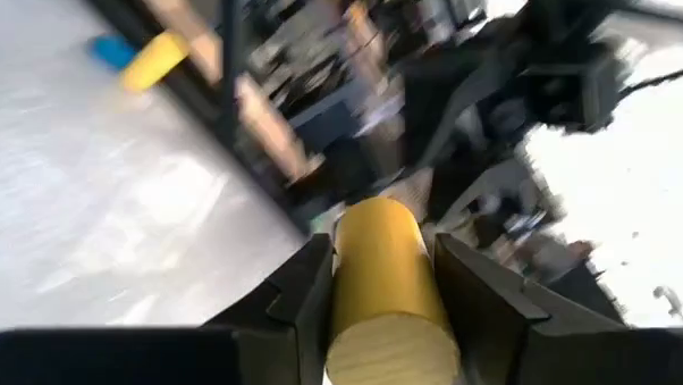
Input: Say whether the surface at (219,136) is located less than 800 millimeters from the camera that shot this. Yes or no?
Output: Yes.
Input: does the camera sit more than 1000 millimeters from the surface at (285,18)
Yes or no?
Output: Yes.
Input: How far is it from the surface at (529,215) over to the yellow cylinder at (384,295)? In millimetres, please. A rough figure will do.
Output: Close to 257 millimeters.
Input: Is the surface at (682,220) nearer the camera than the yellow cylinder at (384,295), or is it the reverse?
Output: Closer: the yellow cylinder at (384,295)
